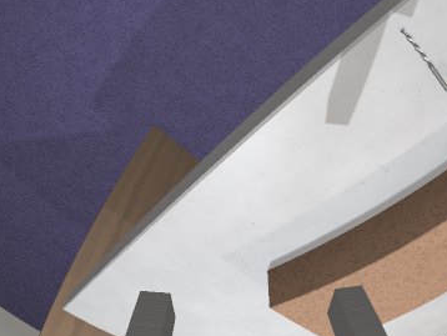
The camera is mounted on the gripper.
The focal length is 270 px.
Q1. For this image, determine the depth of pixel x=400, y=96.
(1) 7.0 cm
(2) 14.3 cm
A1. 2

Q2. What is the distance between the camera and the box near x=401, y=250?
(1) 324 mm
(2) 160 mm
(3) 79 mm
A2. 2

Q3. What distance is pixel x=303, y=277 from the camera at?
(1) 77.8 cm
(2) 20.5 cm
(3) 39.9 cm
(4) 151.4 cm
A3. 2

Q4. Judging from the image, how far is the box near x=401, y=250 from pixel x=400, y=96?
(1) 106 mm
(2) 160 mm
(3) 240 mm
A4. 1

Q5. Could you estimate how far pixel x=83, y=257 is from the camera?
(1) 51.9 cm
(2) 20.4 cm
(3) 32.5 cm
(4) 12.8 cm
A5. 1

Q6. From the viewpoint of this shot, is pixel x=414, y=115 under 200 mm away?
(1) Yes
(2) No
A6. 1

